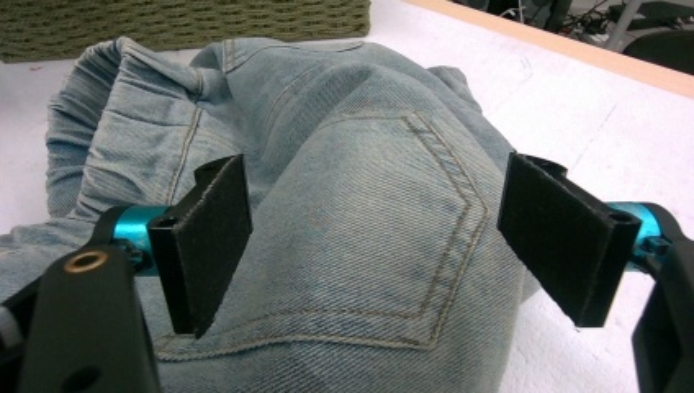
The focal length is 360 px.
In the real scene, pixel 549,267 and pixel 637,293 are separated by 15 cm, point to point.
The photo places pixel 231,218 at a depth of 9 cm.
The depth of pixel 675,123 is 27 cm.
Given pixel 36,198 and pixel 441,295, the farther one from the lens is pixel 36,198.
The camera's distance to pixel 637,293 is greater than its distance to pixel 500,289 by 6 cm.
The estimated depth of pixel 549,267 from the camera is 9 cm.
Pixel 36,198 and pixel 441,295 are 28 cm apart.
